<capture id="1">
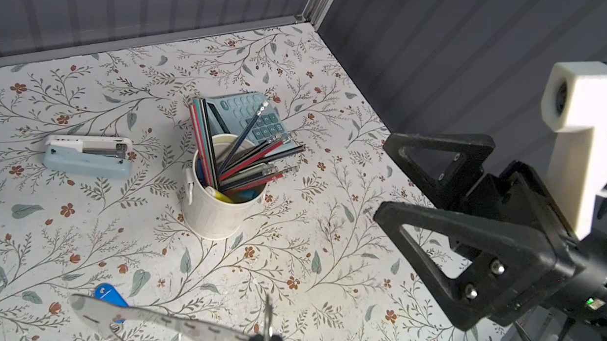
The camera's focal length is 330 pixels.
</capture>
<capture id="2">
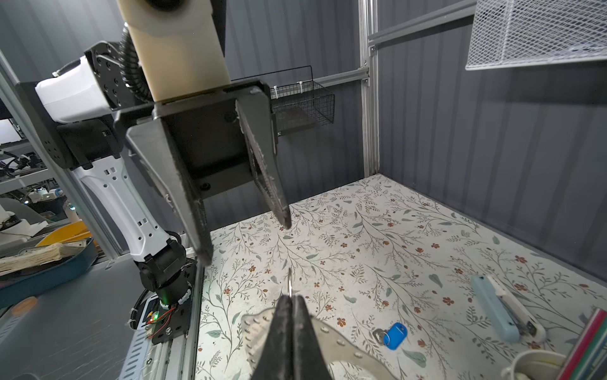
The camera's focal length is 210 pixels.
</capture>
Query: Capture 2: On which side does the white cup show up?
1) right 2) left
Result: 1
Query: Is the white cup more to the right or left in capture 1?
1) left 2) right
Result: 1
